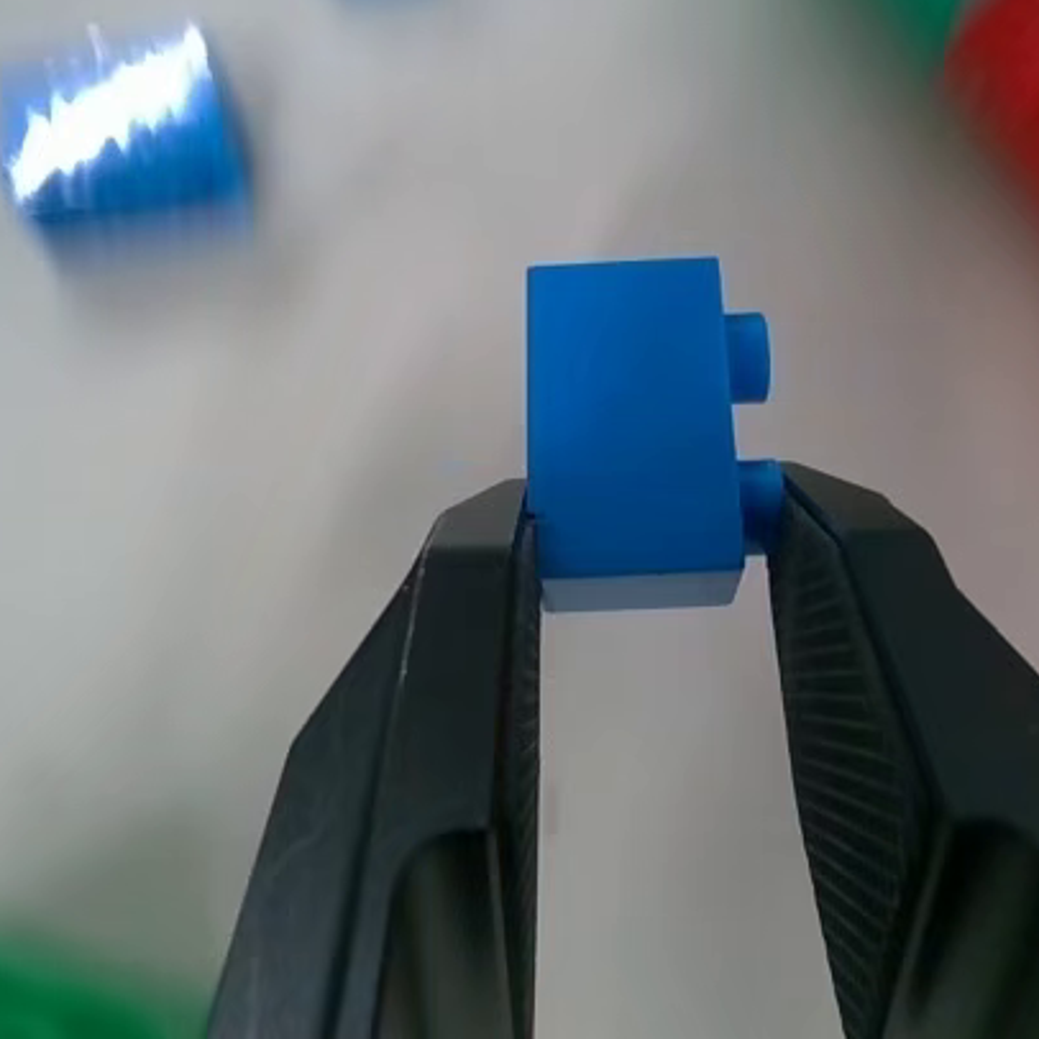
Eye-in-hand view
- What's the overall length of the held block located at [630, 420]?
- 3.3 centimeters
